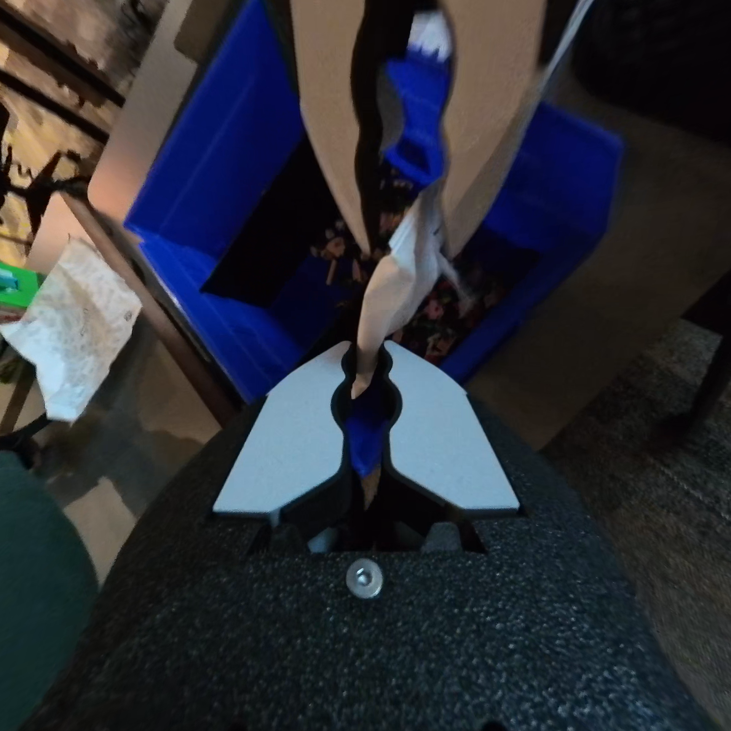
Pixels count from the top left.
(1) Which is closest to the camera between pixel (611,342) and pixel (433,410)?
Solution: pixel (433,410)
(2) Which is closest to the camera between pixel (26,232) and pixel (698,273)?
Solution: pixel (698,273)
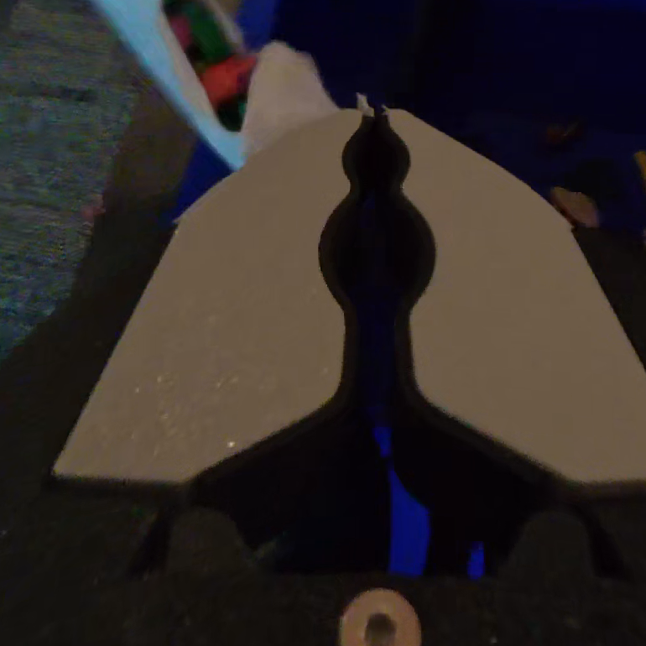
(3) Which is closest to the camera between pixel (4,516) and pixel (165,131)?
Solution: pixel (4,516)
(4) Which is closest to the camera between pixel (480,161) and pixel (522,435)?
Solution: pixel (522,435)
